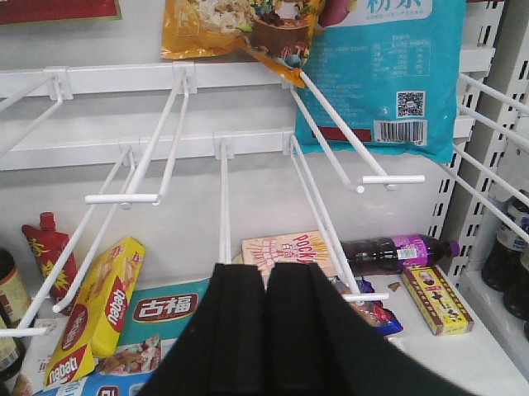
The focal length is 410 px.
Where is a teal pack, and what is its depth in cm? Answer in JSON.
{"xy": [383, 62], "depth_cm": 43.3}
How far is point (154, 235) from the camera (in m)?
0.654
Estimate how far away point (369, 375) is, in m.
0.068
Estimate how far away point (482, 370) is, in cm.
55.0
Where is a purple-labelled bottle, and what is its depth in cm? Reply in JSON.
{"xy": [386, 255], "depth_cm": 68.3}
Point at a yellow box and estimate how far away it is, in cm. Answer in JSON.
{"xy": [92, 330], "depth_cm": 50.3}
